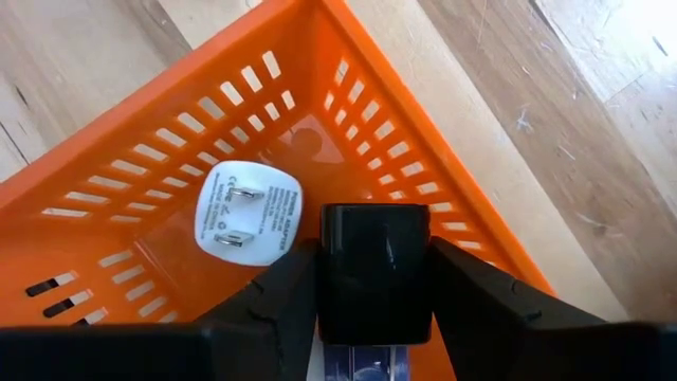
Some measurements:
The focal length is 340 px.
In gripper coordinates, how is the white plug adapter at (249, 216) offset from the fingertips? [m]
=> 0.040 m to the left, 0.013 m up, 0.003 m back
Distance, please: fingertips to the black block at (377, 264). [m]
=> Around 0.015 m
